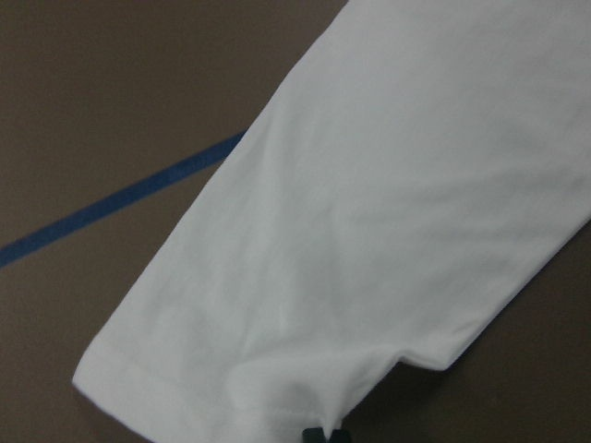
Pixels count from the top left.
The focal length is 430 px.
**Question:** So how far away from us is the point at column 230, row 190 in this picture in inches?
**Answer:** 8.4

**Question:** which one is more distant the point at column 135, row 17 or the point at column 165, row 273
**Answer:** point at column 135, row 17

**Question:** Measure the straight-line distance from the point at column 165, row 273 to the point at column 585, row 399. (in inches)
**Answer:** 7.3

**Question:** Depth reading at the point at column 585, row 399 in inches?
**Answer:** 6.6

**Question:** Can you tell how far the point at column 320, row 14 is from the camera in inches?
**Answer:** 9.6

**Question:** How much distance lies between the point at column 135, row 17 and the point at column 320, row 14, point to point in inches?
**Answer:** 4.4

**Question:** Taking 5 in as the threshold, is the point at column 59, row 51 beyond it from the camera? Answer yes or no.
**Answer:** Yes.

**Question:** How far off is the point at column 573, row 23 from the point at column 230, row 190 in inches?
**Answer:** 7.9

